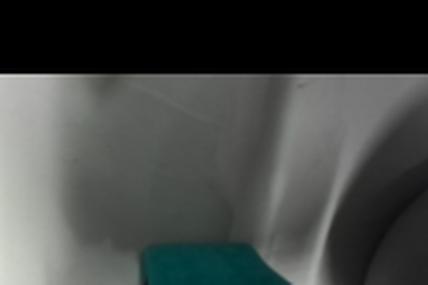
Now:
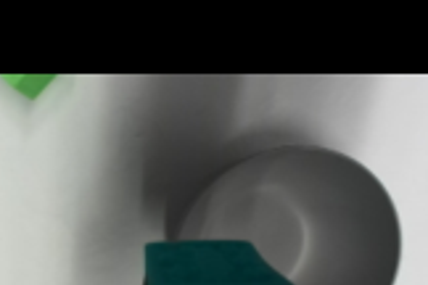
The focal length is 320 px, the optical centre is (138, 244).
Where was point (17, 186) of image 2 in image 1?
[84, 187]
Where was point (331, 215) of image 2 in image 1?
out of view
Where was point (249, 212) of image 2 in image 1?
out of view
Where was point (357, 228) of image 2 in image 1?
out of view
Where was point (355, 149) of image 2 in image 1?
out of view
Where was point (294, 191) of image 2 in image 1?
out of view
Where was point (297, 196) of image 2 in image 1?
out of view
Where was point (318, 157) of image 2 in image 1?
out of view
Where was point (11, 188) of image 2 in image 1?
[75, 192]
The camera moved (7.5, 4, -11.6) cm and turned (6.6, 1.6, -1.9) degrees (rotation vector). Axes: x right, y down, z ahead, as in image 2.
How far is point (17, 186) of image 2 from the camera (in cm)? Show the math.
In image 1: (84, 187)
Lens distortion: small
Corrected for the turn = (84, 187) rotated by (-6.6, -1.6, 1.9) degrees = (77, 222)
Disparity in x = 77 - 17 = 60 px
Pixels from centre = 77 - 138 = -61 px
Depth = (focal length * move right - pixels from centre * move ahead) / disparity = (320 * 7.5 - (-61) * (-11.6)) / 60 = (2400 - 707.6) / 60 = 1692.4 / 60 = 28.2 cm
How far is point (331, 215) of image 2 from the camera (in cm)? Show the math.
In image 1: out of view, so can't triangulate
Depth by eye ≈ 27.8 cm
